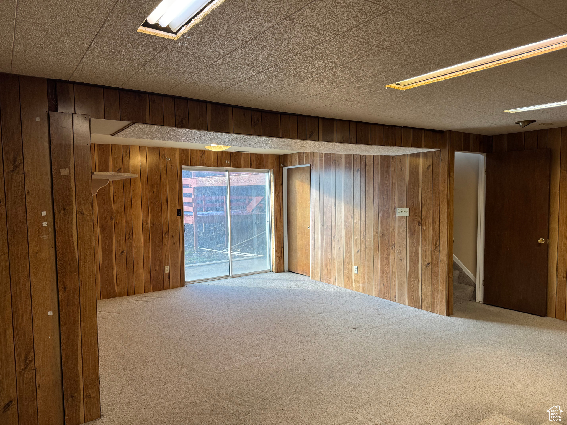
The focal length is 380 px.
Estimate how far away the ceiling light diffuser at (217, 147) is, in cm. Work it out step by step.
Edges: (205, 146), (227, 148)
Actual size ≈ 27.7 cm
Apparent size = √((227 - 205)² + (148 - 146)²) = 22 px
Depth = focal length · actual size / apparent size = 380 · 27.7 / 22 = 478.5 cm
